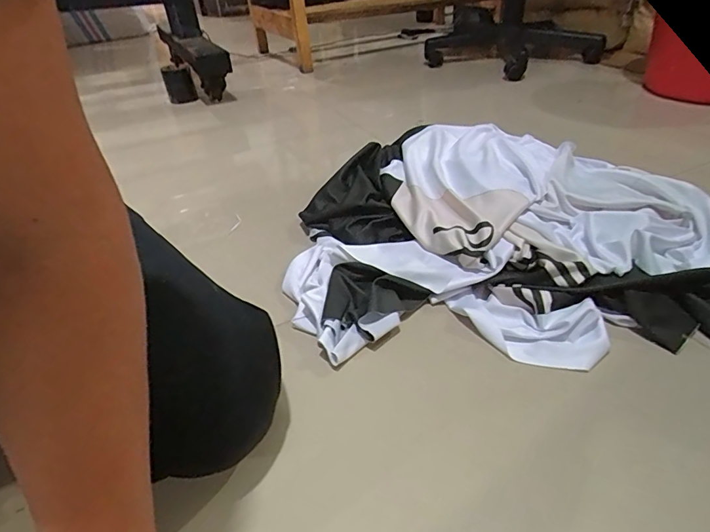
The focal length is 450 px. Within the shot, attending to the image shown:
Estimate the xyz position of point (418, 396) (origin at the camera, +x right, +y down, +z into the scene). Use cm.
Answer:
(6.8, 13.8, 47.8)

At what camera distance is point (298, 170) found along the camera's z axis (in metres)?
1.51

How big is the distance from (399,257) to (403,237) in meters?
0.04

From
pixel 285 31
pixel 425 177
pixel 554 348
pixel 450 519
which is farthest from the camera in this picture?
pixel 285 31

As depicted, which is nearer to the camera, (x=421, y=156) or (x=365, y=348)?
(x=365, y=348)

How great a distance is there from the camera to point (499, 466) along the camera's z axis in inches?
15.74

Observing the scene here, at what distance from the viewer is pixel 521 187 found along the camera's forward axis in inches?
24.20

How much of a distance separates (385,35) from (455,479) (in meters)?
2.50

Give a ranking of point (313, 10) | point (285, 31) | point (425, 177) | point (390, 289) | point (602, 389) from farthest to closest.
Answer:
1. point (313, 10)
2. point (285, 31)
3. point (425, 177)
4. point (390, 289)
5. point (602, 389)

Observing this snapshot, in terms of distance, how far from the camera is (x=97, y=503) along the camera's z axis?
0.25 metres

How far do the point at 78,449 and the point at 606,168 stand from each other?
0.78 metres

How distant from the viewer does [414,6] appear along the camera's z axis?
242.5 cm

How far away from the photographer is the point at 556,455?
39.5 cm

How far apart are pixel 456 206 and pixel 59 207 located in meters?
0.50

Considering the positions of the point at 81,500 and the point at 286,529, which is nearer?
the point at 81,500

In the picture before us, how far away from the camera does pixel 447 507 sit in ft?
1.25

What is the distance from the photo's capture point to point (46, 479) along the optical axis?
0.818ft

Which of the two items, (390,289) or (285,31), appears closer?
(390,289)

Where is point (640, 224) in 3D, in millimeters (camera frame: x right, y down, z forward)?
(369, -54, 558)

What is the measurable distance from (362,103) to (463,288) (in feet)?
2.80

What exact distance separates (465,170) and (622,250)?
240 mm

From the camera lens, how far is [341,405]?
476 mm

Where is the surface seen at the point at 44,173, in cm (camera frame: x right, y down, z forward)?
(-12.0, -3.6, 18.6)
